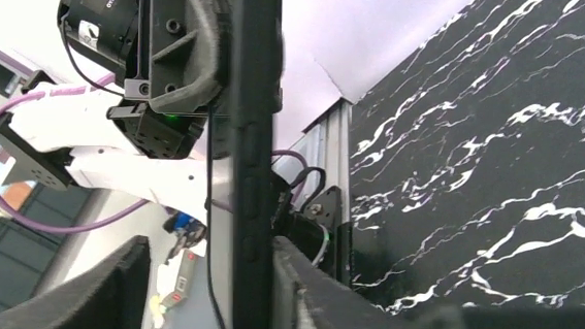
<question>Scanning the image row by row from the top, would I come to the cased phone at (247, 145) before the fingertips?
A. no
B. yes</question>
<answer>B</answer>
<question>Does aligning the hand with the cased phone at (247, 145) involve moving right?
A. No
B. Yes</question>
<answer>B</answer>
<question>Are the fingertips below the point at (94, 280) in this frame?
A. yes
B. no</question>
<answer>B</answer>
